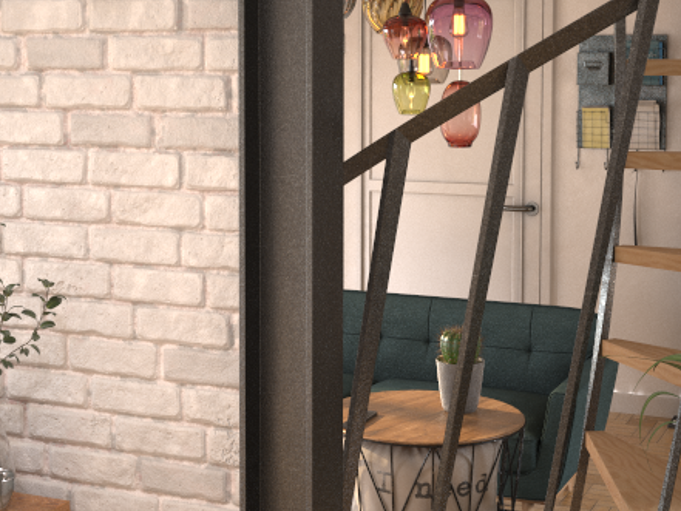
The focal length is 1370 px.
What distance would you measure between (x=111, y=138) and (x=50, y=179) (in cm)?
16

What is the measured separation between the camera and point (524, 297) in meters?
7.16

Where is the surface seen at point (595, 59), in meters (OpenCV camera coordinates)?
(1.27, -0.98, 6.81)

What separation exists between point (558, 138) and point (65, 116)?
475 centimetres

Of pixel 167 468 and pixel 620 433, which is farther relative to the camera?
pixel 620 433

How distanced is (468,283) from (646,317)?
36.7 inches

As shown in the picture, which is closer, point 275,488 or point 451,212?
point 275,488

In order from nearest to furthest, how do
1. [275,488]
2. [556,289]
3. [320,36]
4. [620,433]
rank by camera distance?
[320,36] → [275,488] → [620,433] → [556,289]

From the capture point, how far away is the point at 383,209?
98.6 inches

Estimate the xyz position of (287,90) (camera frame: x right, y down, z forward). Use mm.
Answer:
(-90, -282, 2321)

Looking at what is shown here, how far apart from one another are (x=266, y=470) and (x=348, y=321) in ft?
11.7

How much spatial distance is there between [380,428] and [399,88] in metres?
1.12

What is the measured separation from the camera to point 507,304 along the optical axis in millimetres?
5752

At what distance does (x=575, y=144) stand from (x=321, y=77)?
486cm

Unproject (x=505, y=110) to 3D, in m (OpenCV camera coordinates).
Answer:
(0.29, -0.25, 2.39)

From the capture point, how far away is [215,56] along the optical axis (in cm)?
241

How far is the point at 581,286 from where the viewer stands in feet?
23.2

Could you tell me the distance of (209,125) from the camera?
7.99 ft

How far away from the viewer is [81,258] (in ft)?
8.46

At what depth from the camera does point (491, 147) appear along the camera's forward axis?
23.4 ft

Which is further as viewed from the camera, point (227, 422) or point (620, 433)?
point (620, 433)

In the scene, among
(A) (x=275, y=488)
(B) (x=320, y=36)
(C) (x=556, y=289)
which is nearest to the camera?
(B) (x=320, y=36)

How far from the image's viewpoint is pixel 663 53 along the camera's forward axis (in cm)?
673
